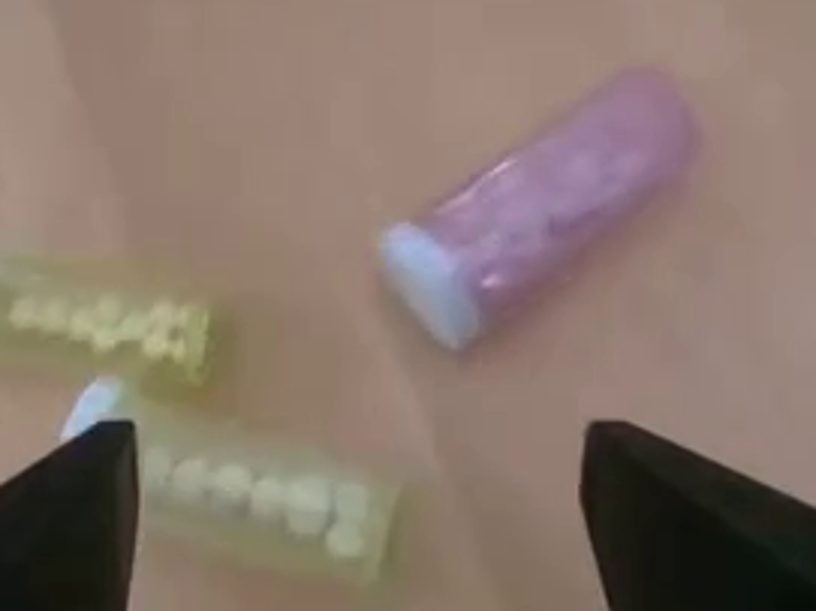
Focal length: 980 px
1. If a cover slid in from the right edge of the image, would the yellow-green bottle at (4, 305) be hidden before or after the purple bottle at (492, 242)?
After
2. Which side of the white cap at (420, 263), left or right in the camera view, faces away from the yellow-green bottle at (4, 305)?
Right
